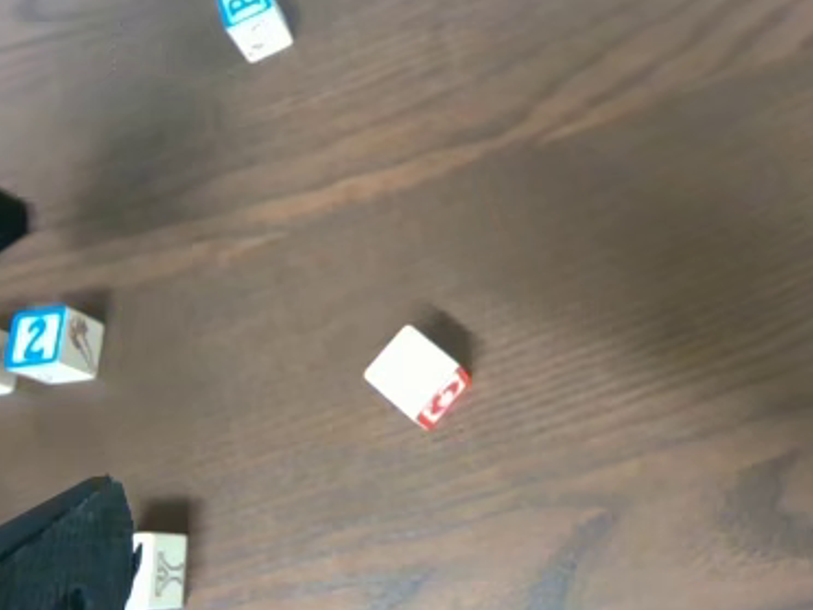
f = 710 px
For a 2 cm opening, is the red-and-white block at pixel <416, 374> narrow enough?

no

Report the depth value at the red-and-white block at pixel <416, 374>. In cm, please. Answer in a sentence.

In camera coordinates, the red-and-white block at pixel <416, 374> has a depth of 30.0 cm.

